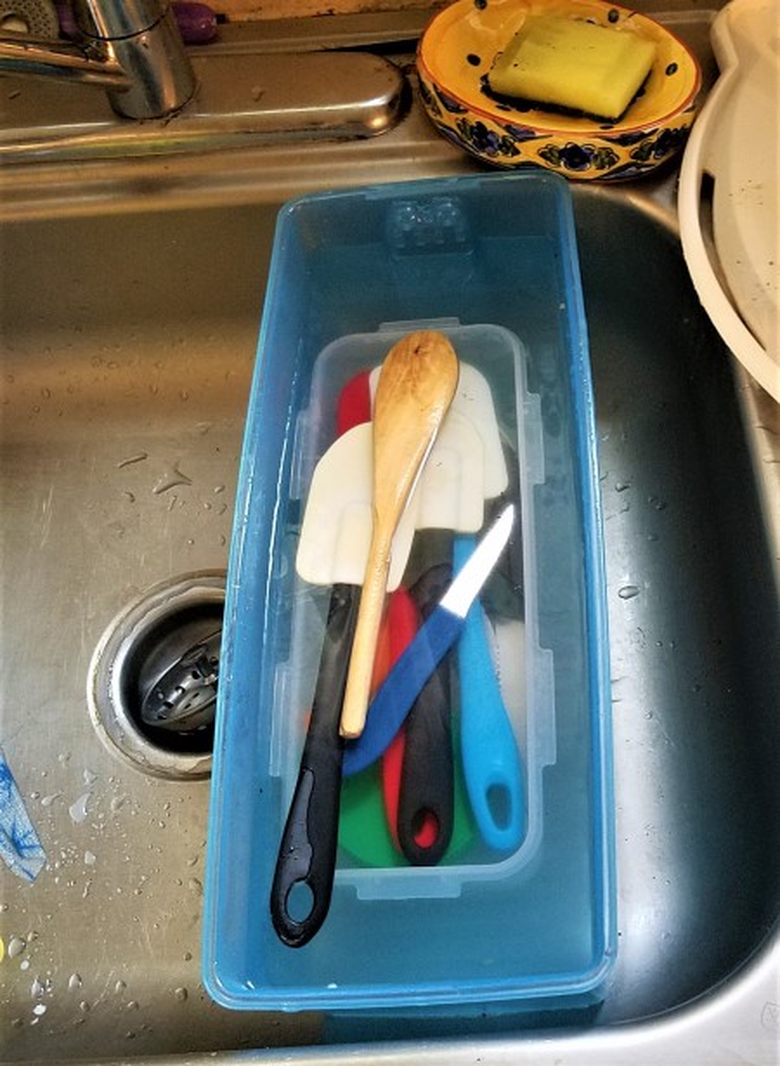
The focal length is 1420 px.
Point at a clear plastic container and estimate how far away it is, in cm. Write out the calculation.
Location: (557, 624)
Opposite edges: (411, 1006), (432, 181)
Span in the image = √((432 − 411)² + (1006 − 181)²) = 825 px
Physical span ≈ 42.5 cm
Depth = focal length × physical span ÷ span in the image = 1420 × 42.5 ÷ 825 = 73.2 cm
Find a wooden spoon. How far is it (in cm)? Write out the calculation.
Location: (394, 482)
Opposite edges: (345, 735), (425, 330)
Span in the image = √((425 − 345)² + (735 − 330)²) = 413 px
Physical span ≈ 22.3 cm
Depth = focal length × physical span ÷ span in the image = 1420 × 22.3 ÷ 413 = 76.7 cm
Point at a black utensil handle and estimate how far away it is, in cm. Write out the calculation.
Location: (316, 793)
Opposite edges: (292, 945), (347, 585)
Span in the image = √((347 − 292)² + (945 − 585)²) = 364 px
Physical span ≈ 17.3 cm
Depth = focal length × physical span ÷ span in the image = 1420 × 17.3 ÷ 364 = 67.5 cm
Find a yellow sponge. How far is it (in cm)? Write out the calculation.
Location: (572, 66)
Opposite edges: (494, 63), (650, 68)
Span in the image = √((650 − 494)² + (68 − 63)²) = 156 px
Physical span ≈ 8.4 cm
Depth = focal length × physical span ÷ span in the image = 1420 × 8.4 ÷ 156 = 76.5 cm
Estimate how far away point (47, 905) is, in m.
0.779
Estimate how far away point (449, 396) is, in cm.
77.3
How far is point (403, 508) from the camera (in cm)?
75.0
